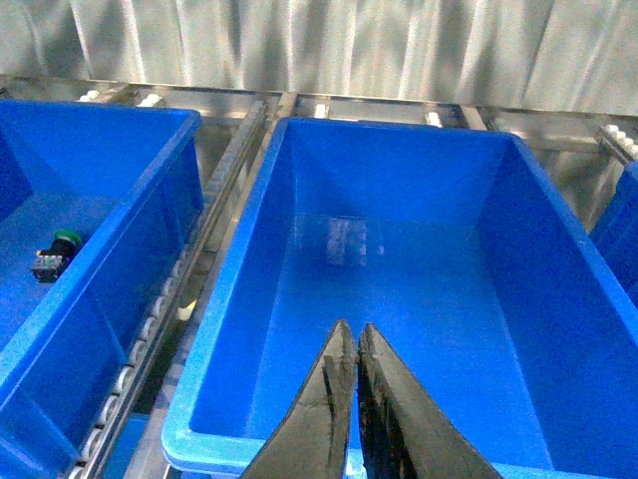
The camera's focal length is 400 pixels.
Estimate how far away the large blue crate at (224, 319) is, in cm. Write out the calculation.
True size ≈ 35.9 cm
Edge pixels: (210, 297), (630, 300)
Size in pixels = √((630 - 210)² + (300 - 297)²) = 420 px
Distance from the camera = focal length × true size / size in pixels = 400 × 35.9 / 420 = 34.2 cm
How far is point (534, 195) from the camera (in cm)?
50.5
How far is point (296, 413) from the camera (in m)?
0.070
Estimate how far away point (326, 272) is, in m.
0.605
